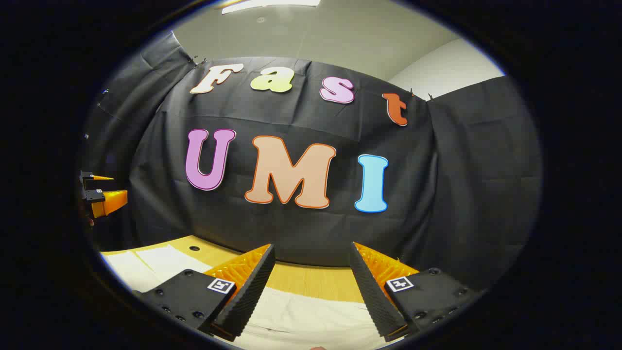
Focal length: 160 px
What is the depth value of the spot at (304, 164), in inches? I'd say 24.7 inches.
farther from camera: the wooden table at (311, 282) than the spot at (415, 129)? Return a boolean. false
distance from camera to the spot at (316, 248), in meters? Depth: 0.614 meters.
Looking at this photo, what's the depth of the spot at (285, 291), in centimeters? It's roughly 38.2 centimeters from the lens.
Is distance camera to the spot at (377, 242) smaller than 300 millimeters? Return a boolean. false
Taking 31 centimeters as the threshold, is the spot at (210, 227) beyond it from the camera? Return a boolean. true
